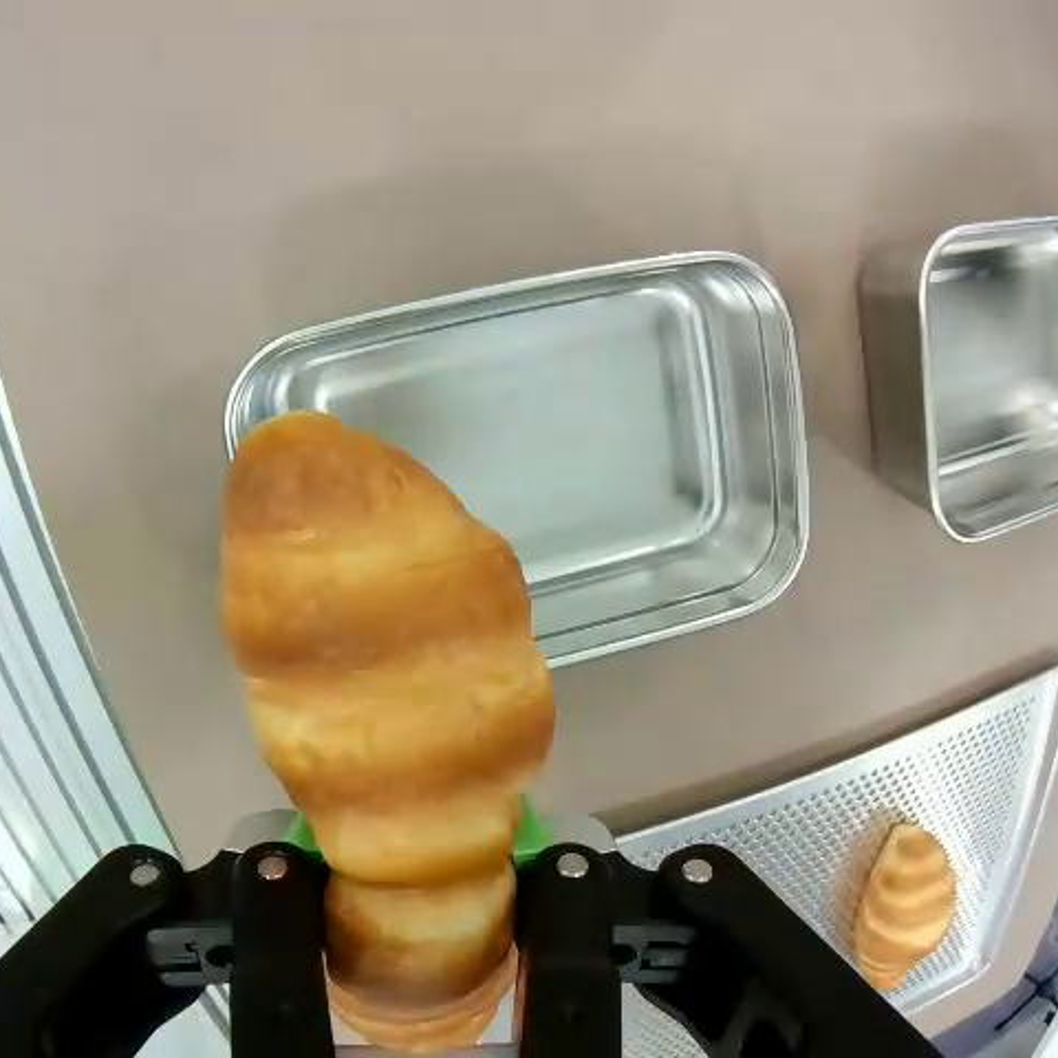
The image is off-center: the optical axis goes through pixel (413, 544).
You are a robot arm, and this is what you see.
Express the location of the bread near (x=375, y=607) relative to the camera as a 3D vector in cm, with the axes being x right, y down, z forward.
(-0.5, 0.8, 9.9)
